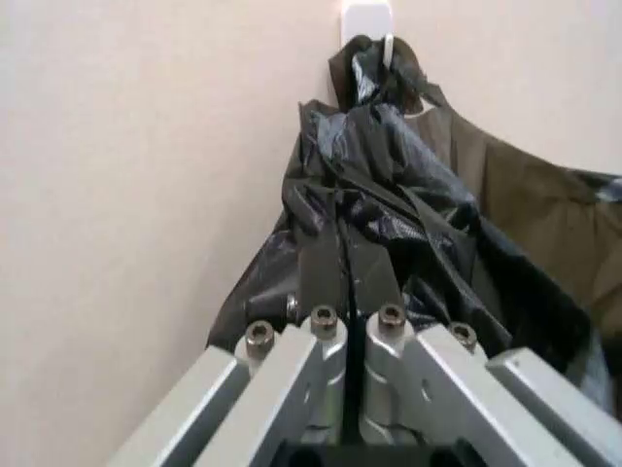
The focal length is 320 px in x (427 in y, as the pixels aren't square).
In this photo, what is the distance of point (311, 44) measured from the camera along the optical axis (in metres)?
0.258

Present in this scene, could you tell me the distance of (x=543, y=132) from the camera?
0.379m

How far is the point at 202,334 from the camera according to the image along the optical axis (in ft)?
0.927

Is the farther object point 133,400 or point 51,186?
point 133,400

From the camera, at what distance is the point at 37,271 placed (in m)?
0.226

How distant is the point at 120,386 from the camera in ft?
0.878

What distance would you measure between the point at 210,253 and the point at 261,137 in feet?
0.281

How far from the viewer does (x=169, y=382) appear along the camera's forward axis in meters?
0.282

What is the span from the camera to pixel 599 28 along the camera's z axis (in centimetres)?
37.3

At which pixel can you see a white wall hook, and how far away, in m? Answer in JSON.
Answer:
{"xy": [368, 22], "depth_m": 0.268}

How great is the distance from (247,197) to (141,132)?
8.6cm

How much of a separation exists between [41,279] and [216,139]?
0.491 ft

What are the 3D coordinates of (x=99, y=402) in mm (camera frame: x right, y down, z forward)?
(-180, 109, 265)

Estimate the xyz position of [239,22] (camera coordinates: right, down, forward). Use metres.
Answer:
(-0.053, -0.117, 0.235)

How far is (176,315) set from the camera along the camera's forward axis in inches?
10.65

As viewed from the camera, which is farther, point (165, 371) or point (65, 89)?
point (165, 371)

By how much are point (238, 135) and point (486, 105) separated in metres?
0.264
